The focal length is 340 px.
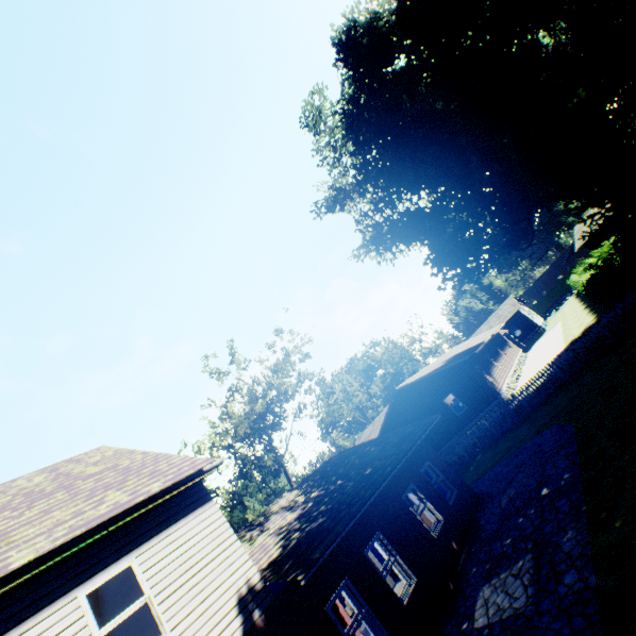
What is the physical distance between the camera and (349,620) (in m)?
12.4

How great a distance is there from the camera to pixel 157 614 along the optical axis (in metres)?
6.74

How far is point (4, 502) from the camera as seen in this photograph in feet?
30.6

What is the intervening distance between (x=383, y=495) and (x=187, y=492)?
6750 mm

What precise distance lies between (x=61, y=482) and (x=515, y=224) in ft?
98.6

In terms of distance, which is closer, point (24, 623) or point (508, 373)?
point (24, 623)

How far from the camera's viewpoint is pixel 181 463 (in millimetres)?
9736

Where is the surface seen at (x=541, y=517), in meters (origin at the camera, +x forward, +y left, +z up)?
(9.61, -6.24, -5.53)

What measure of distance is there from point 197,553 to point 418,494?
8439 mm

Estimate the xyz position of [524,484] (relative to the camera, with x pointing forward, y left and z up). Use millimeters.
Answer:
(12278, -7377, -5903)

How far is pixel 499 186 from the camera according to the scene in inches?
900

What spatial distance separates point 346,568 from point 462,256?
83.5 feet

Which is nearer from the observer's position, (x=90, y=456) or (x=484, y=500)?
(x=90, y=456)

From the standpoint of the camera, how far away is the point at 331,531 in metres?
8.89

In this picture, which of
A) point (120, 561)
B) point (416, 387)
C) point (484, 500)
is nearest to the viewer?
point (120, 561)

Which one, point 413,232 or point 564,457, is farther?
point 413,232

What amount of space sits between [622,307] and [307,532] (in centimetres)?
1803

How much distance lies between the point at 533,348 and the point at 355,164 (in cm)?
3203

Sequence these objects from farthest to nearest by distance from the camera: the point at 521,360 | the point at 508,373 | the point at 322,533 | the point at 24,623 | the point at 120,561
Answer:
1. the point at 521,360
2. the point at 508,373
3. the point at 322,533
4. the point at 120,561
5. the point at 24,623

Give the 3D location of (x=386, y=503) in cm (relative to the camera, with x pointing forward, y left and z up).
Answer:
(1184, -236, -634)

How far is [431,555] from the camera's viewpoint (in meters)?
11.1

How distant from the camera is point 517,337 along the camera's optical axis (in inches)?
1921

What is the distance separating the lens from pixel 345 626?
12.2 m
